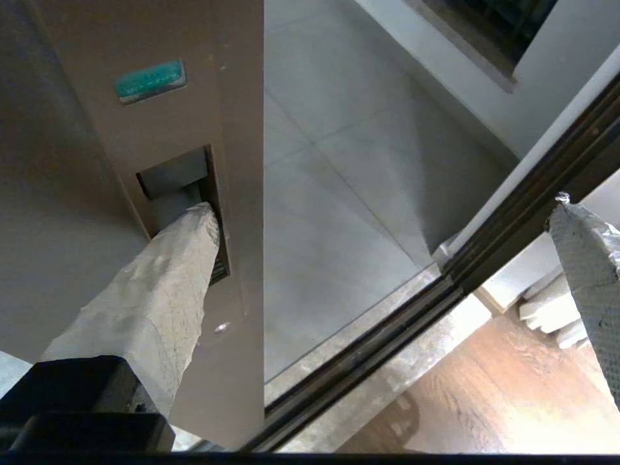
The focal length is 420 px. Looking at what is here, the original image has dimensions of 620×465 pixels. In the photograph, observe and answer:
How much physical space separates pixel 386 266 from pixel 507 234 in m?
0.408

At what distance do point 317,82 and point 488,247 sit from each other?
919 millimetres

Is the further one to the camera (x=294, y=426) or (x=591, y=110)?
(x=294, y=426)

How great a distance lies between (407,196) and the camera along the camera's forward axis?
1423mm

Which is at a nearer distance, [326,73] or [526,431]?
[526,431]

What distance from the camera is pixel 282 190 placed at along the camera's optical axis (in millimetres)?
1373

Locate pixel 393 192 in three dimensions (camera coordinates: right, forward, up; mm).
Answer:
(289, 1422, 138)

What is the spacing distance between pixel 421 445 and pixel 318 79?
4.247 feet

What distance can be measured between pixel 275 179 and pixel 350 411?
29.21 inches

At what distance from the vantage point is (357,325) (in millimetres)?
1206

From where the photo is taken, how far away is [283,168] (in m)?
1.412

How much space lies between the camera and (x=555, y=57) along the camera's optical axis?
117.7 cm

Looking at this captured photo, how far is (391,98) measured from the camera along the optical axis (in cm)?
161.3

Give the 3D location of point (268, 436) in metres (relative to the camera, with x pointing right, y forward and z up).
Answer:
(-0.103, 1.043, -0.511)

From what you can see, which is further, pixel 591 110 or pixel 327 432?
pixel 327 432

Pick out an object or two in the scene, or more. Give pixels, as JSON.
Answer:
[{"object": "slot handle", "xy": [177, 184]}]

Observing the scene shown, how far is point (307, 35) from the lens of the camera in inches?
67.36

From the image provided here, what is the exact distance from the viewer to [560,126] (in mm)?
766
